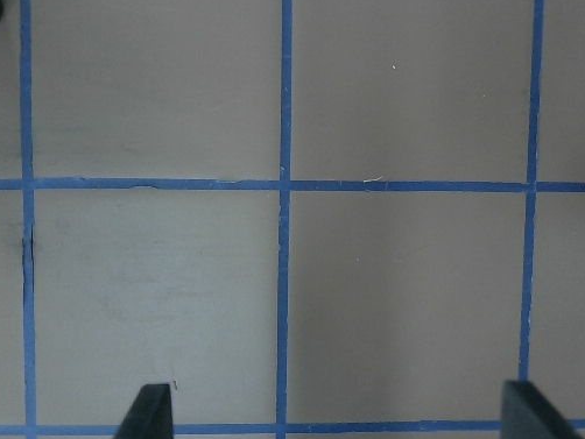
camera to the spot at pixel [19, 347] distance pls The spot at pixel [19, 347] has a depth from the camera of 20.5 inches.
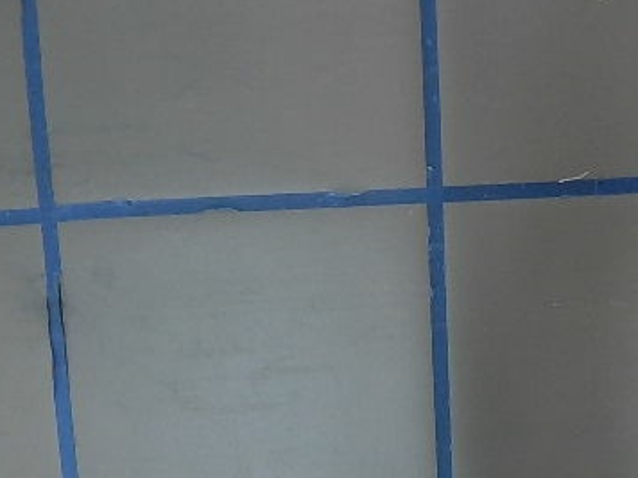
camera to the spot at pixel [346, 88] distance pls The spot at pixel [346, 88] has a depth from the camera of 20.2 inches.
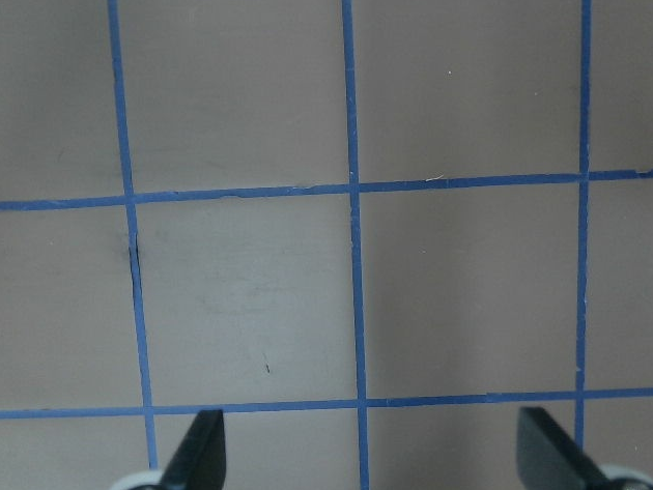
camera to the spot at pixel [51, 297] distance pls The spot at pixel [51, 297] has a depth from the camera of 21.0 inches.
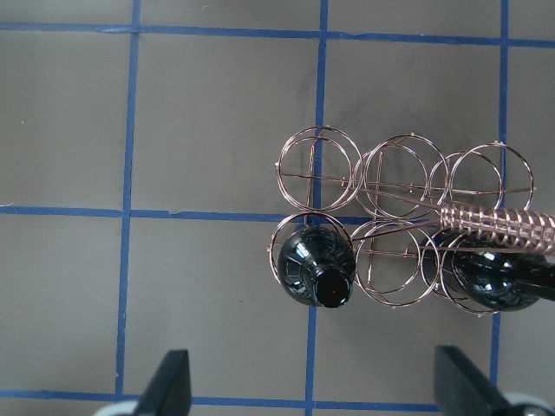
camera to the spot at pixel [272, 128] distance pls The spot at pixel [272, 128] has a depth from the camera of 20.4 inches.
